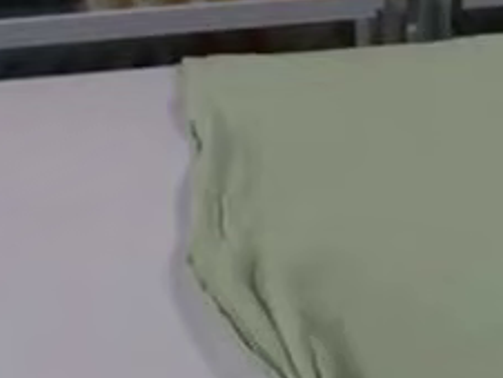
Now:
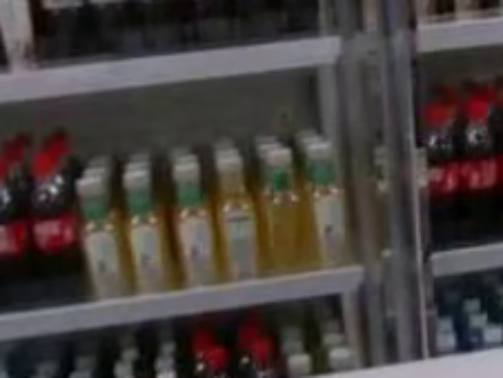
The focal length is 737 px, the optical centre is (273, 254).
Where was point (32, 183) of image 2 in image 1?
out of view
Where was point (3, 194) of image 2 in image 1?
out of view
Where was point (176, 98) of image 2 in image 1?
out of view
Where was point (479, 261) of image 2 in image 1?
out of view
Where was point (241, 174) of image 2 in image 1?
out of view
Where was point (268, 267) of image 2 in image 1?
out of view
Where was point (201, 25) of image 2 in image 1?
out of view
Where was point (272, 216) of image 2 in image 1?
out of view
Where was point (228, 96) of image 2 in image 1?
out of view
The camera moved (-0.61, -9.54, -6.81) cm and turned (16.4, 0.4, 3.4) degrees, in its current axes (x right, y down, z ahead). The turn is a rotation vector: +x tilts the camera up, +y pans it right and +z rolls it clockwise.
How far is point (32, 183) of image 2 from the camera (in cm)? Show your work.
In image 1: out of view, so can't triangulate
Estimated depth: about 112.9 cm
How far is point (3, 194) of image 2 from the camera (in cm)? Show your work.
In image 1: out of view, so can't triangulate
Estimated depth: about 111.2 cm
